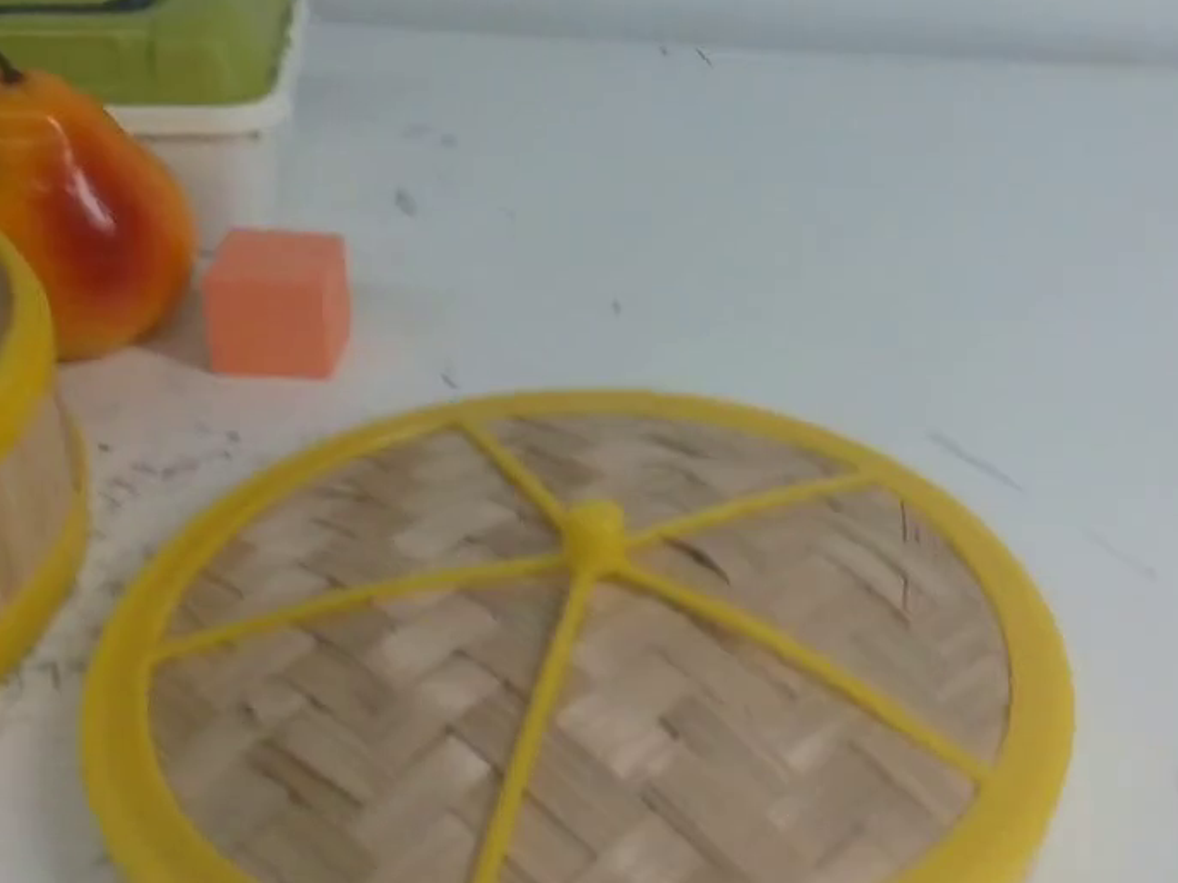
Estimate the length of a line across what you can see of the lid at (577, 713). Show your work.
Actual span ≈ 21.4 cm
Edges: (86, 713), (1070, 713)
Span in the image = 1070 − 86 = 984 px
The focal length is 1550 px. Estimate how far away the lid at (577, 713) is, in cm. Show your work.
Distance from the camera = focal length × actual span ÷ span in the image = 1550 × 21.4 ÷ 984 = 33.7 cm
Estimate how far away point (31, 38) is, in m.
0.500
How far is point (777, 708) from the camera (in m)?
0.329
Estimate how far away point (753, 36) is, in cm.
77.6
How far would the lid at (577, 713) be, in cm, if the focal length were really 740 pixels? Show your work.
Distance from the camera = focal length × actual span ÷ span in the image = 740 × 21.4 ÷ 984 = 16.1 cm
